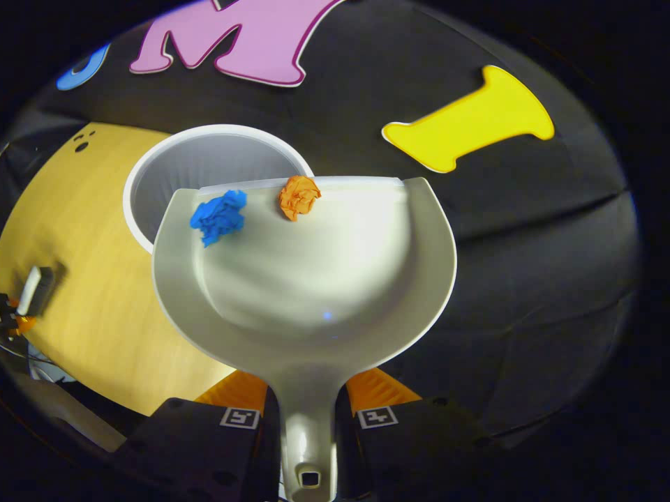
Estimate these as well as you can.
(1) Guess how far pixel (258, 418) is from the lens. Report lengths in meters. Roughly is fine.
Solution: 0.06 m
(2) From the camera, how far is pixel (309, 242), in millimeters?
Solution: 172 mm
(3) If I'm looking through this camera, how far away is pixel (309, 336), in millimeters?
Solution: 144 mm
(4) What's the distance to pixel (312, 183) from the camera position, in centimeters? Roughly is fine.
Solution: 17 cm
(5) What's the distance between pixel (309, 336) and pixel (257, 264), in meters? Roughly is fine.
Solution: 0.07 m
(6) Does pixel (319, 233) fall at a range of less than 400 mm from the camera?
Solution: yes
